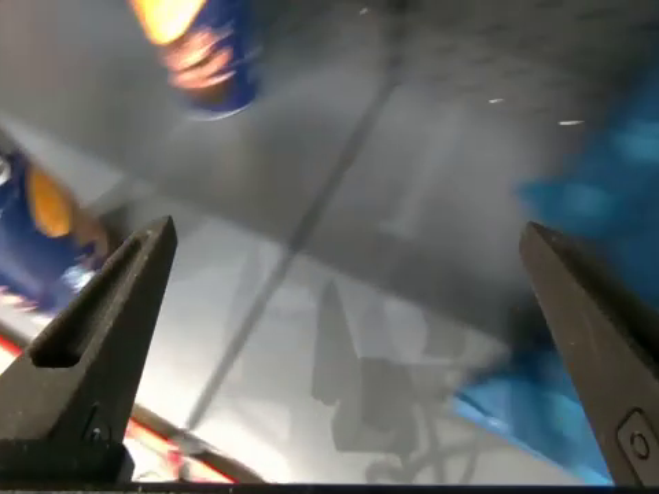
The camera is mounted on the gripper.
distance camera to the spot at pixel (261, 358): 27.1 cm
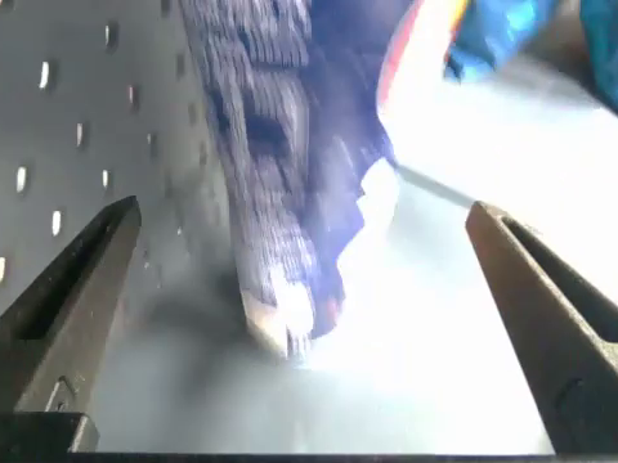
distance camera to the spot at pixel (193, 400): 19.3 cm
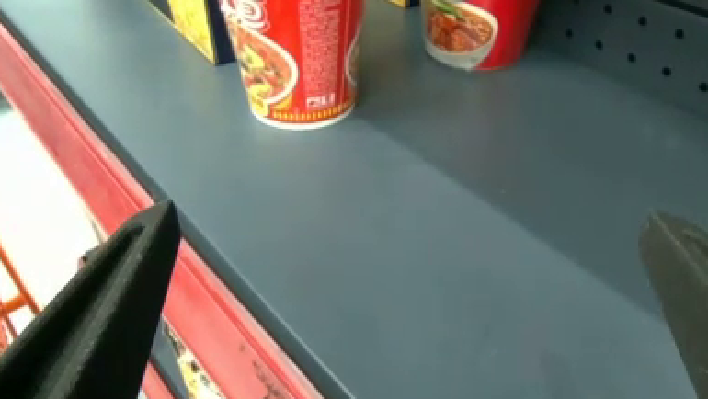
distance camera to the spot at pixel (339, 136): 36.1 cm
